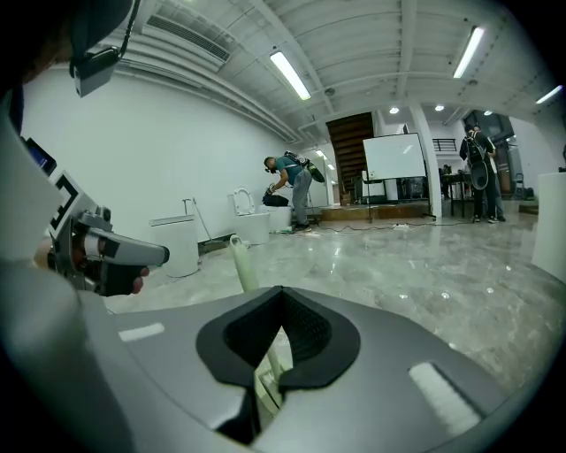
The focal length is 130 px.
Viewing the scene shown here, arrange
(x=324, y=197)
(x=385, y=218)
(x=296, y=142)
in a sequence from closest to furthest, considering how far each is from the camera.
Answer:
(x=385, y=218), (x=296, y=142), (x=324, y=197)

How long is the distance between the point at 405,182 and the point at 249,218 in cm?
513.9

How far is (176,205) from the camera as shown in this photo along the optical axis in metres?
1.444

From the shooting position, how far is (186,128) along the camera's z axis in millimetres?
1449

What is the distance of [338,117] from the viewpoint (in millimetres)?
2699

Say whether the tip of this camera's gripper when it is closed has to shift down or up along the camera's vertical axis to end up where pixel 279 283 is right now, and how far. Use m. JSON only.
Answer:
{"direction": "down", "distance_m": 0.312}

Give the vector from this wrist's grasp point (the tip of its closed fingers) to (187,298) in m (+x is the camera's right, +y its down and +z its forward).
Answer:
(-0.543, 0.385, 0.493)

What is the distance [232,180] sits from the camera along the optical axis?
222.3 centimetres

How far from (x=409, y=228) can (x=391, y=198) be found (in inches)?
65.81

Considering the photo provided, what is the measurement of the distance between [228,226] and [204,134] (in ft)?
5.093

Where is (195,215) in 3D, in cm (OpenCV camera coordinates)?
(-122.4, -8.3, 166.5)

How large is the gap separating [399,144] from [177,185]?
3.760 meters

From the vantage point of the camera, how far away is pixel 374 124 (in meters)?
2.752

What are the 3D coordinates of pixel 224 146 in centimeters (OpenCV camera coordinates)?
(-104.4, -131.1, 204.8)

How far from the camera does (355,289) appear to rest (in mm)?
580

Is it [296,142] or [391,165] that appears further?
[296,142]

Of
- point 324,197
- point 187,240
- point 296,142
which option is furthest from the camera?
point 324,197

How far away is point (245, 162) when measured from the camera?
2.480 metres

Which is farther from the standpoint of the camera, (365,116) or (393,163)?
(365,116)

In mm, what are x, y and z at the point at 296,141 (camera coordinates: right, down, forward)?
(391, -2473, 3752)

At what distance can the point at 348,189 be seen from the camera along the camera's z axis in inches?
186.29

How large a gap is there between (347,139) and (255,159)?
9.375 ft

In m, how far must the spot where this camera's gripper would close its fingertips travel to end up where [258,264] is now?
1.005

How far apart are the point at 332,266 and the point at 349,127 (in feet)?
12.811

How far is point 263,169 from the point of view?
2.928m

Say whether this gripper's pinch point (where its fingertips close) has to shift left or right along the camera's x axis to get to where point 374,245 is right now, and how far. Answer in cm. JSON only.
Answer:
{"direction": "right", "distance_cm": 86.0}
